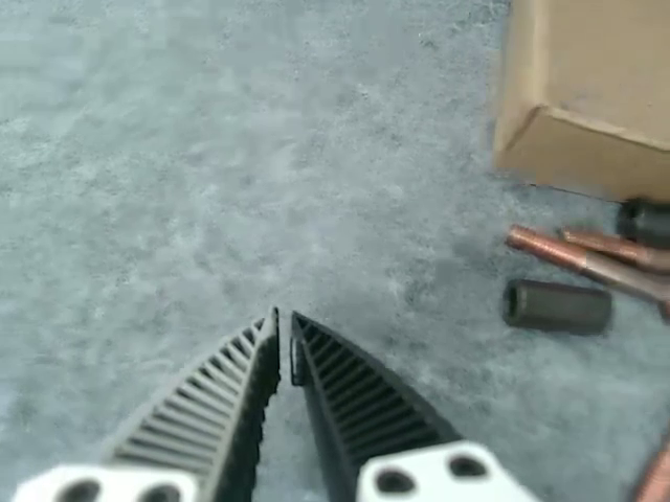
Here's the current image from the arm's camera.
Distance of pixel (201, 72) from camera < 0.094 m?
Nope.
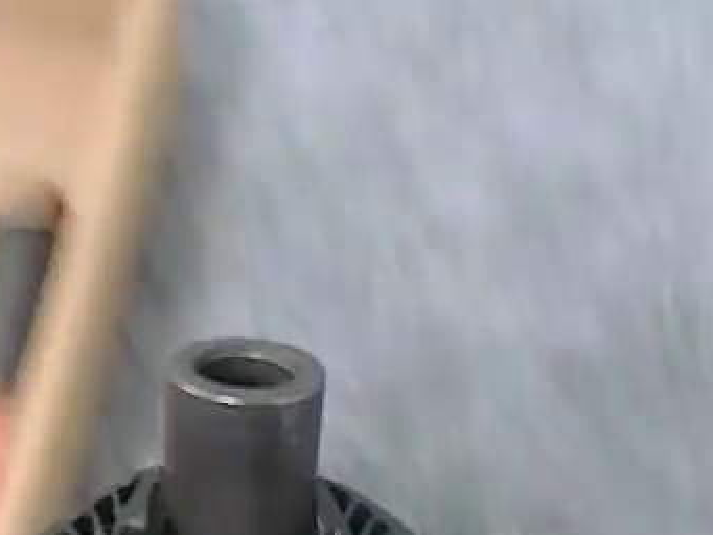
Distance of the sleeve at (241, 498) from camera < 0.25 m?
Yep.
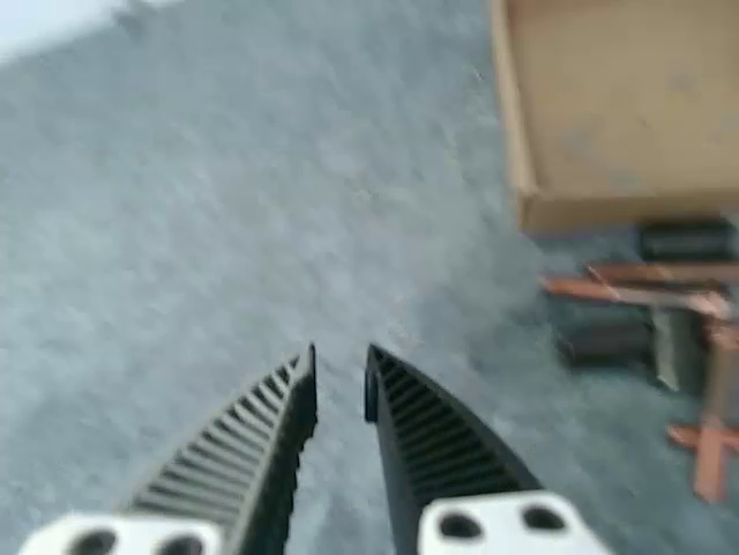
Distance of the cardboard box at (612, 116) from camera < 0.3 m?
Yep.
